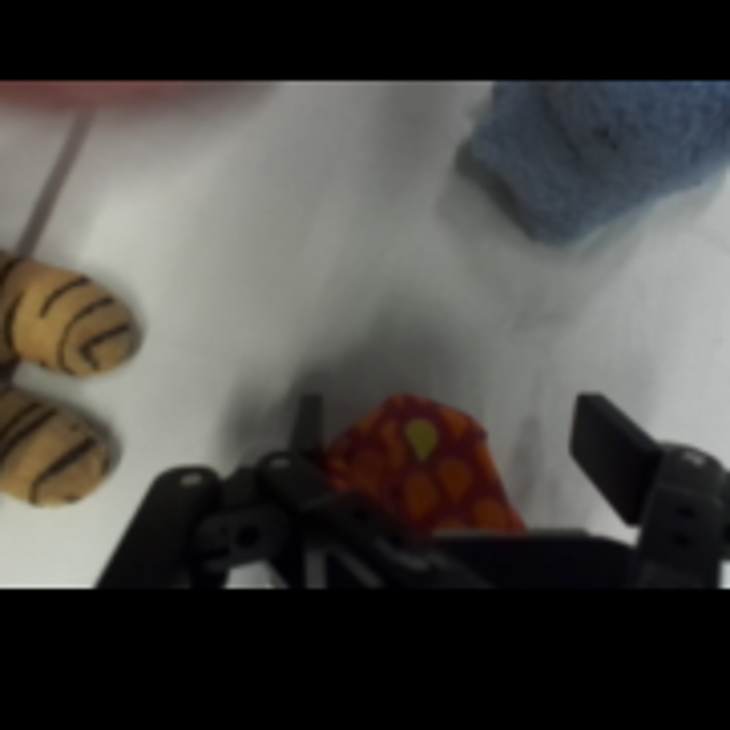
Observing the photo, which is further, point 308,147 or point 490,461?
point 308,147

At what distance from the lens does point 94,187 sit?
163 millimetres

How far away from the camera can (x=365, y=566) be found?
0.254ft

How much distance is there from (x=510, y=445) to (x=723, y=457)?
0.302 feet

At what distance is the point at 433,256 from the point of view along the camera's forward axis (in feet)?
0.59

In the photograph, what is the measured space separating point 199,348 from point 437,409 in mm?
85

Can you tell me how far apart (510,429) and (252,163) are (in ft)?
0.45

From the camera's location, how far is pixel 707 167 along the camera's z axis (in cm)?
12.6

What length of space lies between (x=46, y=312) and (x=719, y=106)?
0.19m

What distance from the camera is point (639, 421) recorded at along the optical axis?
0.20 m

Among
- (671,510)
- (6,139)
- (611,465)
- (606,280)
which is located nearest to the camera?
(671,510)

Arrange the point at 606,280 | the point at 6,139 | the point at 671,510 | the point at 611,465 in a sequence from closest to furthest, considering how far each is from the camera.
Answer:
the point at 671,510
the point at 611,465
the point at 6,139
the point at 606,280

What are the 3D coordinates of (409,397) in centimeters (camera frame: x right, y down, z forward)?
(1.4, 1.0, 15.3)

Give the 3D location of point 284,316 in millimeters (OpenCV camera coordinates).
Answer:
(-29, -17, 174)

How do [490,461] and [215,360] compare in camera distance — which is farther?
[215,360]

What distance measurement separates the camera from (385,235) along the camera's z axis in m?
0.18

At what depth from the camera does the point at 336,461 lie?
14.1 centimetres

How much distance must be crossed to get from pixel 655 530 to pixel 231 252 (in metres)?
0.15

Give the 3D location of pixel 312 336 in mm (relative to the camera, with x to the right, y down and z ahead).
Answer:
(-19, -10, 175)

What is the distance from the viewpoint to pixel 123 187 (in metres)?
0.16

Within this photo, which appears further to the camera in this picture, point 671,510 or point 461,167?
point 461,167

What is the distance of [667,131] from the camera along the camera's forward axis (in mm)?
120

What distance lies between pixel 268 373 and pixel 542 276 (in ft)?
0.36
